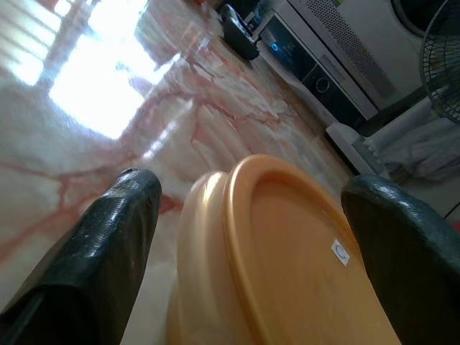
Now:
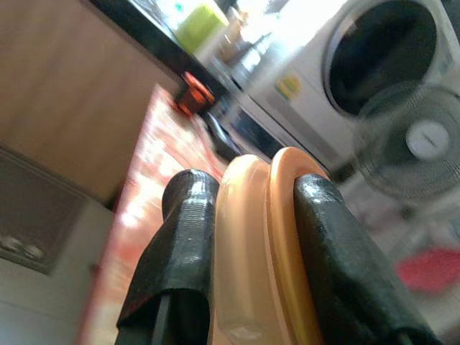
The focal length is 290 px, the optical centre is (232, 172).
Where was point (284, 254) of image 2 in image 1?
moved
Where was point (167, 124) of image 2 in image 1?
out of view
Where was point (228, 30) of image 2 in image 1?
out of view
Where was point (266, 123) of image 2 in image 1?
[305, 40]
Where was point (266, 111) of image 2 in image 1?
[307, 22]
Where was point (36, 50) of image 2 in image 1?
out of view
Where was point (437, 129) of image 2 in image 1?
out of view
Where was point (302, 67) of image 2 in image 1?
out of view
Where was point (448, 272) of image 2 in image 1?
out of view
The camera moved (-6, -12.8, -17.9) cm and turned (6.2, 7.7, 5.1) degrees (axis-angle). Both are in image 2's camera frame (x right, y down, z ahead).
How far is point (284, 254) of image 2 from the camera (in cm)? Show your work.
Match in image 1: it moved, so can't triangulate
Depth ≈ 7.0 cm
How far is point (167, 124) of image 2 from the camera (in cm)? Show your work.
Match in image 1: out of view, so can't triangulate
Depth ≈ 64.3 cm
